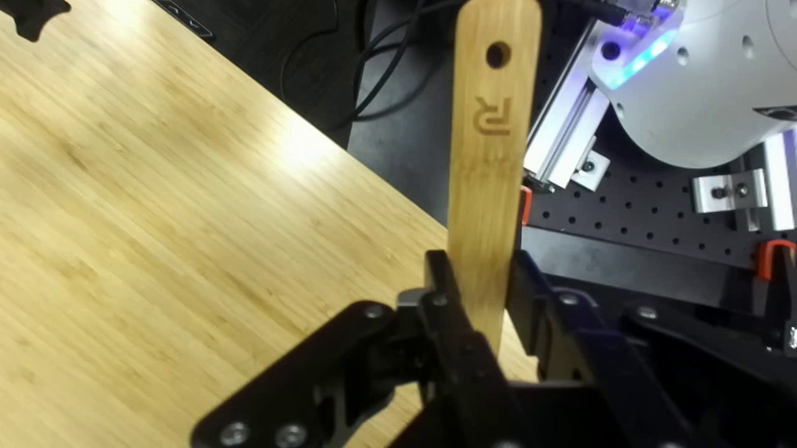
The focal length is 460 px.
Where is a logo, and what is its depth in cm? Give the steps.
Pixel: (490, 119)
Edge pixels: (474, 116), (509, 116)
Span in pixels = 509 - 474 = 35 px
Actual span ≈ 1.0 cm
Distance = focal length * actual span / span in pixels = 460 * 1.0 / 35 = 13.1 cm
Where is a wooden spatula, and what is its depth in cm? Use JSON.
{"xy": [499, 23], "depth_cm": 12.9}
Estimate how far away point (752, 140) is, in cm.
34.1
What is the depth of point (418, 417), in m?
0.088
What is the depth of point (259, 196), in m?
0.358
